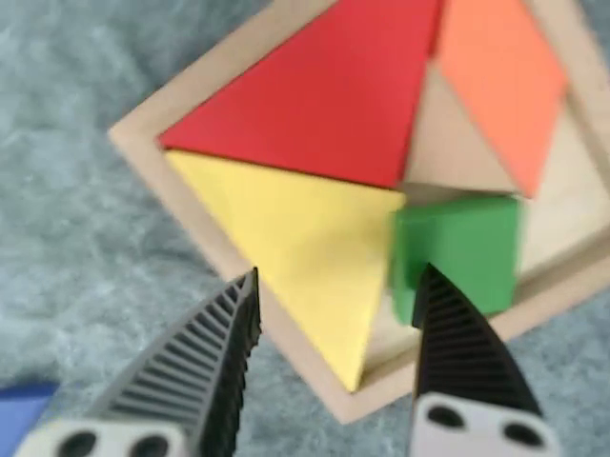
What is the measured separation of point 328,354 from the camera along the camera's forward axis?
13.4 centimetres

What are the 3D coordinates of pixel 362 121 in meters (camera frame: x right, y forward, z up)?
(0.017, 0.109, 0.026)

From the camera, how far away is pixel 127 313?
0.131 m

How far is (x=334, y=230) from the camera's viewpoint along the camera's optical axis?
0.120 meters

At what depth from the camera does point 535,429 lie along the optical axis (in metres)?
0.070

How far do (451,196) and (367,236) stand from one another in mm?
25

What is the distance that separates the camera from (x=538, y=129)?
111 millimetres

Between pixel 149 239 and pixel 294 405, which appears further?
pixel 294 405

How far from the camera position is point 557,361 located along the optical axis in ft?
0.454

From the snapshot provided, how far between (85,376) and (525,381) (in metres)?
0.126

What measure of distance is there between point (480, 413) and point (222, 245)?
0.075 m

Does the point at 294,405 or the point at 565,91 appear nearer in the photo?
the point at 565,91

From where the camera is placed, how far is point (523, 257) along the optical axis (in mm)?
126

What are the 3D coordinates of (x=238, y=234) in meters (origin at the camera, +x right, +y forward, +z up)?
(-0.016, 0.120, -0.003)

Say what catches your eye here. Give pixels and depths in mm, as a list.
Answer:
- wooden tray [134,133]: 109 mm
- green square [462,248]: 118 mm
- red triangle [324,86]: 106 mm
- yellow triangle [296,229]: 120 mm

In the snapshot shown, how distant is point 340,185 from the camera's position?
11.5 centimetres
